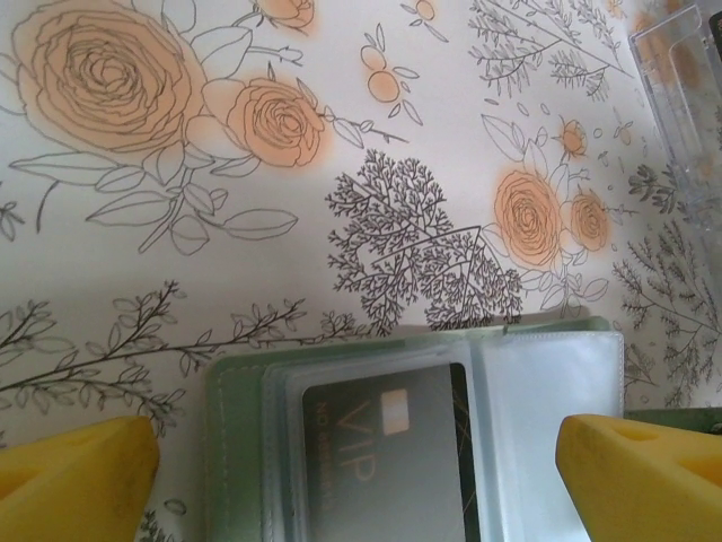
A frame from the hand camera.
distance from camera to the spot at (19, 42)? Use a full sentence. The distance from the camera to the spot at (19, 42) is 3.8 inches.
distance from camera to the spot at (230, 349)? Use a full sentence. The distance from the camera to the spot at (230, 349) is 4.3 inches.
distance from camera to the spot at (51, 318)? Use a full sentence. The distance from the camera to the spot at (51, 318) is 3.6 inches.
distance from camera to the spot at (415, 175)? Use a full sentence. The distance from the camera to the spot at (415, 175) is 5.9 inches.
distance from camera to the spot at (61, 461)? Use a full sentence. The distance from the camera to the spot at (61, 461) is 2.5 inches.
